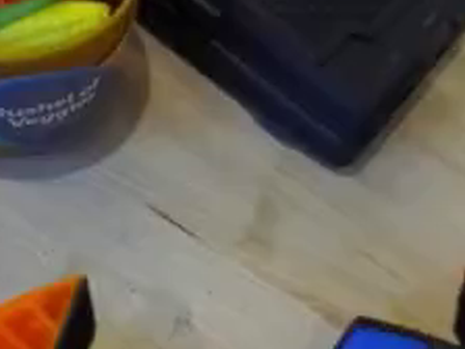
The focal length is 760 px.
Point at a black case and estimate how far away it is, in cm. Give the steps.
Position in the image: (310, 1)
Endpoints: (154, 33), (459, 33)
Size in pixels = 459 - 154 = 305 px
Actual size ~ 17.4 cm
Distance = focal length * actual size / size in pixels = 760 * 17.4 / 305 = 43.4 cm
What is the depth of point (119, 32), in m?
0.333
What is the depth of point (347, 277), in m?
0.413
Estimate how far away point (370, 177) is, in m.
0.443
